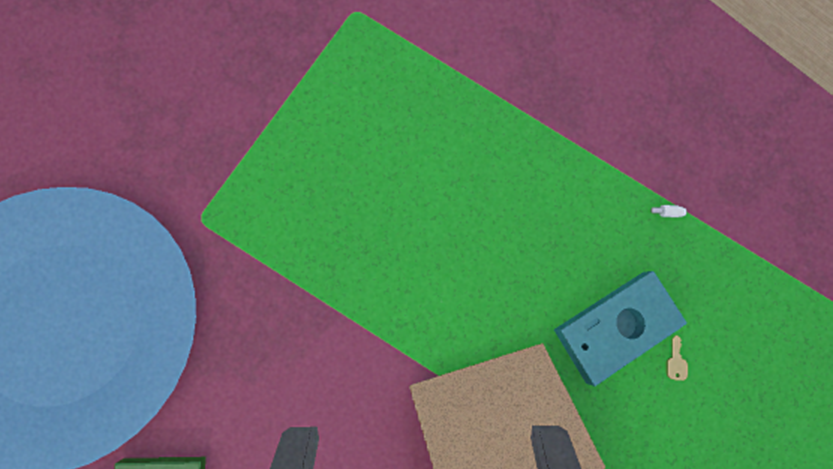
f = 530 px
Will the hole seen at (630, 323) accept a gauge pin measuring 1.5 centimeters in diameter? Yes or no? Yes.
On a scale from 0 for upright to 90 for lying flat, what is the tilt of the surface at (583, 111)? Approximately 90 deg.
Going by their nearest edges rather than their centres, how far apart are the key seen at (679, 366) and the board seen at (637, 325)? Approximately 0.9 centimeters.
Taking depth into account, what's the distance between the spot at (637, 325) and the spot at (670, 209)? Approximately 11.3 centimeters.
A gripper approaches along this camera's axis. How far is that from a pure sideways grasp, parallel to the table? Approximately 80 deg.
